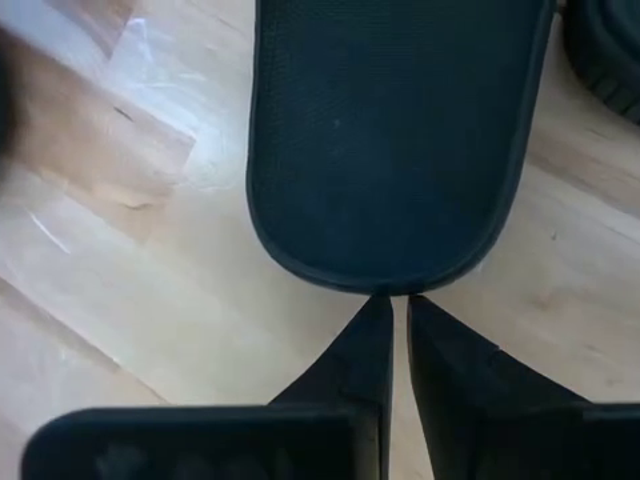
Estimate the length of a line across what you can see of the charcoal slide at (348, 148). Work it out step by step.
Actual span ≈ 7.8 cm
Edges: (248, 148), (526, 148)
Span in pixels = 526 - 248 = 278 px
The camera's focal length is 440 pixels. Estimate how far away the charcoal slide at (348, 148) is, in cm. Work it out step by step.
Depth = focal length · actual span / span in pixels = 440 · 7.8 / 278 = 12.3 cm
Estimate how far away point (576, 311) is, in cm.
12.9
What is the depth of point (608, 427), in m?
0.036
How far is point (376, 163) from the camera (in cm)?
12.2
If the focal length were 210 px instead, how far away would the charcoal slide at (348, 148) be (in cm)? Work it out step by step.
Depth = focal length · actual span / span in pixels = 210 · 7.8 / 278 = 5.9 cm
